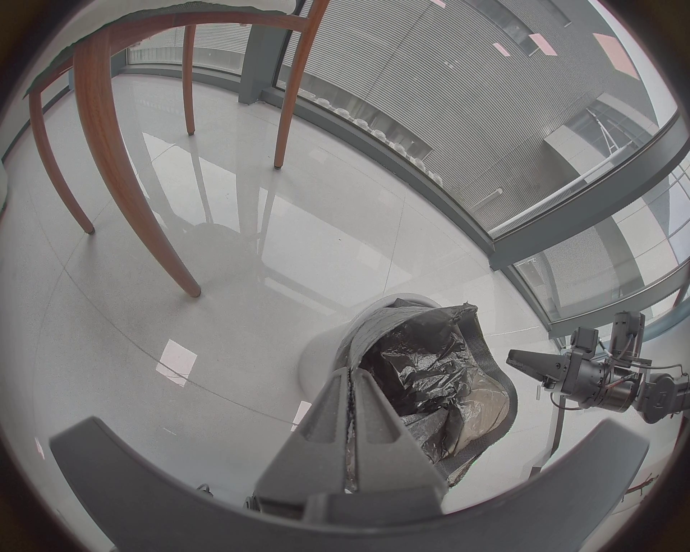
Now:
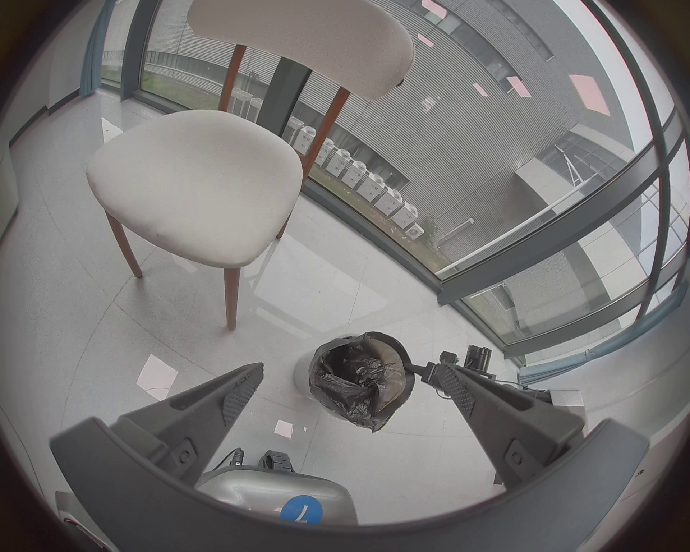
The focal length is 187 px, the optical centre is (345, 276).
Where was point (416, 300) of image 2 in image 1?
[468, 262]
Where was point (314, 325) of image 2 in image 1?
[333, 290]
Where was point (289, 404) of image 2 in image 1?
[292, 418]
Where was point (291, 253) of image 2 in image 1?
[296, 184]
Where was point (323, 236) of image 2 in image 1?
[343, 167]
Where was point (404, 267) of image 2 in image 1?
[450, 218]
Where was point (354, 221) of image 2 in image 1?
[384, 154]
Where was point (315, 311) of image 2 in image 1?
[334, 268]
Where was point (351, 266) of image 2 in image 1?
[384, 208]
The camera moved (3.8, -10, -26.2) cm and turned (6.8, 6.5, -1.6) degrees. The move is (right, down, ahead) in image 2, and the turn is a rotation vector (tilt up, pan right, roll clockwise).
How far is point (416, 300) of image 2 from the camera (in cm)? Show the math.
Match in image 1: (468, 262)
Lens distortion: too large to triangulate
Depth: about 105.8 cm
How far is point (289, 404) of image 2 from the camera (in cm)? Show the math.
Match in image 1: (292, 418)
Lens distortion: too large to triangulate
Depth: about 52.3 cm
